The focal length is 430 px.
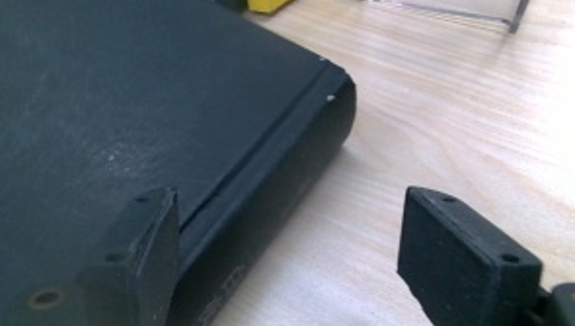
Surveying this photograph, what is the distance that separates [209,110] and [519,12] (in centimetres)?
17.1

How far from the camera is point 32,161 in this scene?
0.398 feet

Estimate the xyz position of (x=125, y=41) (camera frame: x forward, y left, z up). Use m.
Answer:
(0.163, 0.063, 0.047)

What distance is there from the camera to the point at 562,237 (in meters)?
0.15

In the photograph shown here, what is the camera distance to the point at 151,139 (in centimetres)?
13.1

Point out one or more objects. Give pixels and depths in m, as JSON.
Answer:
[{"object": "book", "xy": [82, 82], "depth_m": 0.147}]

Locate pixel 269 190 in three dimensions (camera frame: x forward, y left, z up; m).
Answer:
(0.138, 0.006, -0.009)

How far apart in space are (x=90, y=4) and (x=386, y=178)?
14.0 centimetres

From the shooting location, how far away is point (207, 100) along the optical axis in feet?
0.48

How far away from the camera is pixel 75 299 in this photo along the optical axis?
5.7 cm

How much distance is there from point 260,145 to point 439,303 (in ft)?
0.25

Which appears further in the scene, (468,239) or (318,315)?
(318,315)

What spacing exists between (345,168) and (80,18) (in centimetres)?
12.3

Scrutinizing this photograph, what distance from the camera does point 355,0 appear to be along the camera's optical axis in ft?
0.82

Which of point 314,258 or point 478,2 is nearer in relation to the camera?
point 314,258

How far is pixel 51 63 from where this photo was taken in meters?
0.15

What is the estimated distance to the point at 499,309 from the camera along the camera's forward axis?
0.230 feet

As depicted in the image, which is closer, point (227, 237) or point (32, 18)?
point (227, 237)
